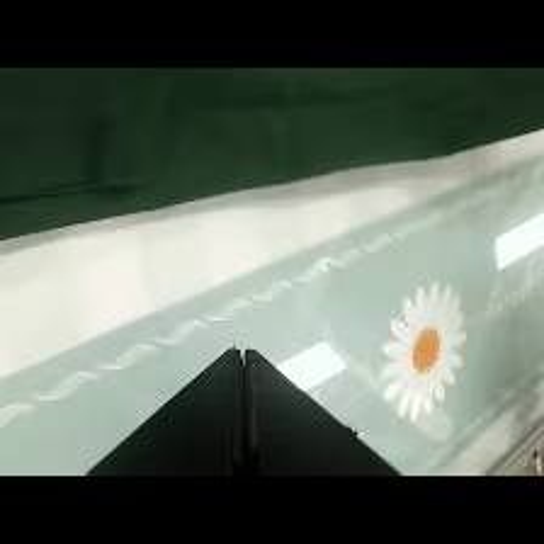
Q1. Depth of the spot at pixel (115,365) minus depth of the spot at pixel (25,178)? Report lengths in cm.
A1. Just about 4.2cm.

Q2. how far away is the spot at pixel (348,265) from the camera in this shot
Report lengths in cm.
A2. 43.0cm or so.

Q3. how far away is the spot at pixel (129,166) from the camera in this shot
Report lengths in cm.
A3. 30.7cm.

Q4. Pick the farther one: the spot at pixel (363,178) or the spot at pixel (452,263).
A4. That's the spot at pixel (452,263).

